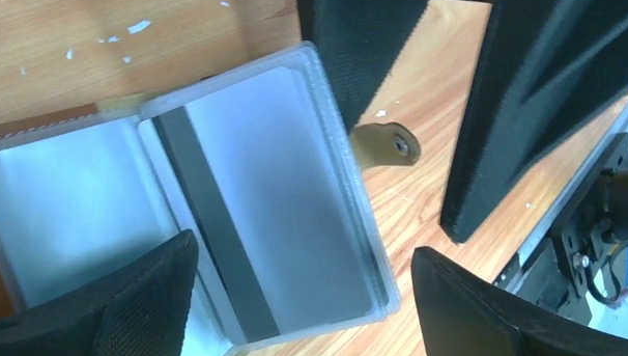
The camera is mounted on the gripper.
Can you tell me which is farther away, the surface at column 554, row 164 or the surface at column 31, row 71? The surface at column 554, row 164.
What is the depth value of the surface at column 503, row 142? 4.3 in.
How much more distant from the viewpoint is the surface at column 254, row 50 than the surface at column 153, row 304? 3.2 in.
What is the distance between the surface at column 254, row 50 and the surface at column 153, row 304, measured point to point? 4.6 in.
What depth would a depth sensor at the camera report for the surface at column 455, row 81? 11.1 in.
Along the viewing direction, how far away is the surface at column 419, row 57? 10.3 in.
